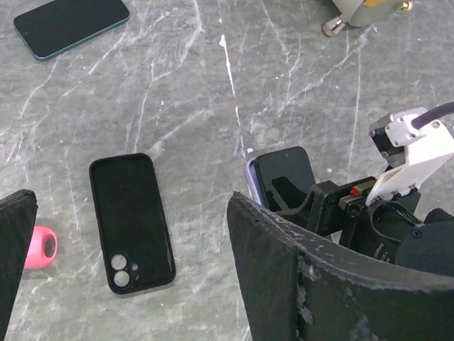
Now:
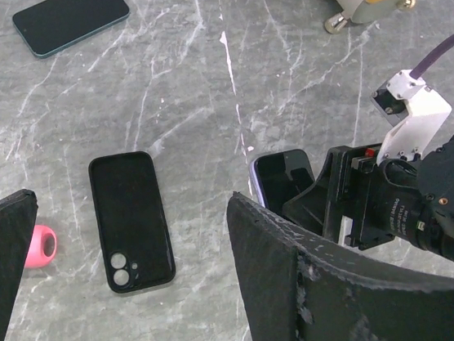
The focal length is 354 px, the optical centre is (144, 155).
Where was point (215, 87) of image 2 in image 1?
[214, 89]
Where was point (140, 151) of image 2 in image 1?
[140, 153]
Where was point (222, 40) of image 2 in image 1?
[221, 43]
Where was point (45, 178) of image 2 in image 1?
[45, 180]
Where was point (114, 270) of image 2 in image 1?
[115, 271]
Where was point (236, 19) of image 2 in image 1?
[235, 22]
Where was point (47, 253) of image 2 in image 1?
[48, 254]
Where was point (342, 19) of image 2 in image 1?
[340, 22]
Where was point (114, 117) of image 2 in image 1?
[115, 119]
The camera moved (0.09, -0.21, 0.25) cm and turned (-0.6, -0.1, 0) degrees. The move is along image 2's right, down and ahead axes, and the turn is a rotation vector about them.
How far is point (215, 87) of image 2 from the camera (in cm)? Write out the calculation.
In image 1: (214, 89)
Lens distortion: small
Corrected for the turn = (214, 89) rotated by (0.6, 0.1, 0) degrees = (215, 85)
Shift in y = 85 − 87 = -2 px, too small to triangulate
Depth ≈ 47.3 cm
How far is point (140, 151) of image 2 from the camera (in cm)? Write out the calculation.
In image 1: (140, 153)
Lens distortion: small
Corrected for the turn = (140, 153) rotated by (0.6, 0.1, 0) degrees = (141, 149)
Shift in y = 149 − 151 = -2 px, too small to triangulate
Depth ≈ 42.0 cm
